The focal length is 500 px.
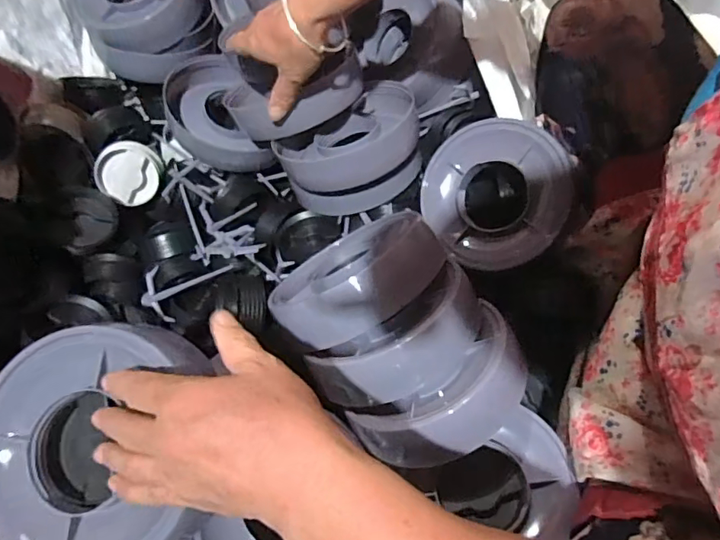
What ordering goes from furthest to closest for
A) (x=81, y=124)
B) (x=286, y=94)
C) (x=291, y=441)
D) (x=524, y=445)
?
1. (x=81, y=124)
2. (x=286, y=94)
3. (x=524, y=445)
4. (x=291, y=441)

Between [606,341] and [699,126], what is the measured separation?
200mm

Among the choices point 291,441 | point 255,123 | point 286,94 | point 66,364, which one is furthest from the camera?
point 255,123

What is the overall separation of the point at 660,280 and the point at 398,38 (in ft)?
1.662

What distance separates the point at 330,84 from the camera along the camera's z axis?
0.520 meters

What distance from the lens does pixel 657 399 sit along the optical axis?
1.140 ft

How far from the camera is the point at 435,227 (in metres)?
0.509

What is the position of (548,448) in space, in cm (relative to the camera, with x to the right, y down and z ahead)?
(15.6, 14.7, 40.0)

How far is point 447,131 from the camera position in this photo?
0.615 m

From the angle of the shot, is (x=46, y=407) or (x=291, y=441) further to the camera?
(x=46, y=407)

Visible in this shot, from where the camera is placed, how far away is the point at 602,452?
1.163 ft

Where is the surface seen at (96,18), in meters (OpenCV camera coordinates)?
(-0.317, -0.304, 0.632)

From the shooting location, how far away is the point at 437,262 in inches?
15.78

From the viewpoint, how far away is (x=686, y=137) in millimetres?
261

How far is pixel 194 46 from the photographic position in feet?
2.189

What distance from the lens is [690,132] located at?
0.259 metres

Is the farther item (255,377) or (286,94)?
(286,94)

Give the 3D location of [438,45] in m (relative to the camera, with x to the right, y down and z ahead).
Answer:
(0.095, -0.266, 0.589)

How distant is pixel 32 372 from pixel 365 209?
0.338 meters

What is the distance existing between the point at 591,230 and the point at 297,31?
0.313 meters

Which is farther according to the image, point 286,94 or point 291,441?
point 286,94

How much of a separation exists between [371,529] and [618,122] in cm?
38.6

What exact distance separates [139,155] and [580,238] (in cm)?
50.4
